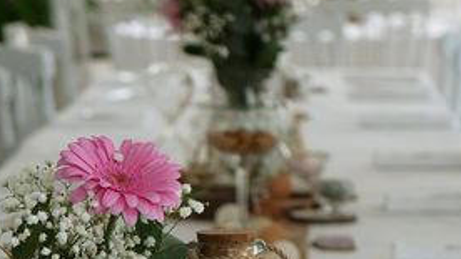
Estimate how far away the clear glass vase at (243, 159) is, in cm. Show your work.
Edges: (234, 108), (244, 228)
Real span ~ 24.1 cm
Apparent span = sqrt((244 - 234)**2 + (228 - 108)**2) = 120 px
Focal length ~ 1800 px
Depth = focal length * real span / apparent span = 1800 * 24.1 / 120 = 361.5 cm
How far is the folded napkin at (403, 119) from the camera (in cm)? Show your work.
Edges: (356, 121), (451, 119)
Real span ~ 25.8 cm
Apparent span = sqrt((451 - 356)**2 + (121 - 119)**2) = 95 px
Depth = focal length * real span / apparent span = 1800 * 25.8 / 95 = 488.8 cm
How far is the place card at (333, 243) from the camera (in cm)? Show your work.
Edges: (310, 243), (355, 243)
Real span ~ 8.2 cm
Apparent span = 355 - 310 = 45 px
Depth = focal length * real span / apparent span = 1800 * 8.2 / 45 = 328.0 cm
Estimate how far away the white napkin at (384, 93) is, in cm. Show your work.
Edges: (348, 92), (428, 92)
Real span ~ 24.4 cm
Apparent span = 428 - 348 = 80 px
Depth = focal length * real span / apparent span = 1800 * 24.4 / 80 = 549.0 cm
